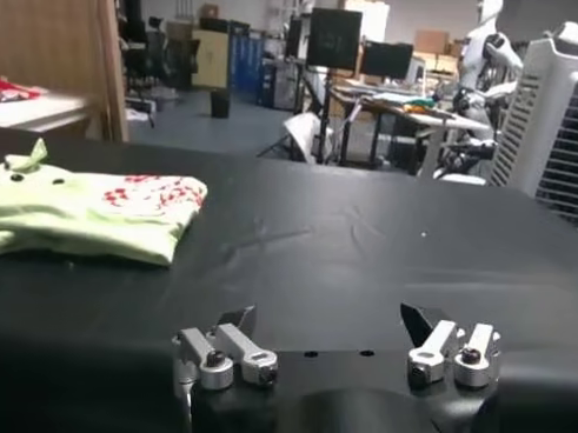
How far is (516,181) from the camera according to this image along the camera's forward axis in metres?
1.267

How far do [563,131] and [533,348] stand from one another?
1074 mm

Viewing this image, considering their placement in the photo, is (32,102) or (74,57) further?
(74,57)

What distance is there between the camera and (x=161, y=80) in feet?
21.051

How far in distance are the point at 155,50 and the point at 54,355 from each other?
6.695 meters

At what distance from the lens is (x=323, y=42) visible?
228.2 centimetres

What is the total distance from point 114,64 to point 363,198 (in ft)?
3.009

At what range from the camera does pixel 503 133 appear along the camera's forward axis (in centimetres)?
149.2

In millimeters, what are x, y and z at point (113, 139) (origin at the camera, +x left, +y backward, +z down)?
(594, -1354, -261)

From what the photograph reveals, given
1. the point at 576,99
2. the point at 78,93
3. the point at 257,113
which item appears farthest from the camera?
the point at 257,113

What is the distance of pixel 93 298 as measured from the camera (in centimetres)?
35.9

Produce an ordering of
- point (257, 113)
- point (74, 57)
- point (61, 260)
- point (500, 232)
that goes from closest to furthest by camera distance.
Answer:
point (61, 260), point (500, 232), point (74, 57), point (257, 113)

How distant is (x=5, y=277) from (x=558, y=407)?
1.646ft

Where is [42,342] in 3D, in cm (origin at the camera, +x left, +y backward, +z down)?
(19.0, -30.7, 9.8)

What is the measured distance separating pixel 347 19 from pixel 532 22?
673.4 cm

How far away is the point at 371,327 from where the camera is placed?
1.170 feet

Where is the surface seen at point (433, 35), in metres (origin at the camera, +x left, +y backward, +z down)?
(-2.423, -6.344, -3.013)

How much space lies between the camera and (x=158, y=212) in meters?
0.458

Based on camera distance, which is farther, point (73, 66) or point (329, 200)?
point (73, 66)

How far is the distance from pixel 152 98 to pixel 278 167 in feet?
18.258

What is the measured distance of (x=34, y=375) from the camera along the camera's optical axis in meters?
0.294

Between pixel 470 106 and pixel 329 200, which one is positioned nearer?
pixel 329 200

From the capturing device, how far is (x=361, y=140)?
14.505ft
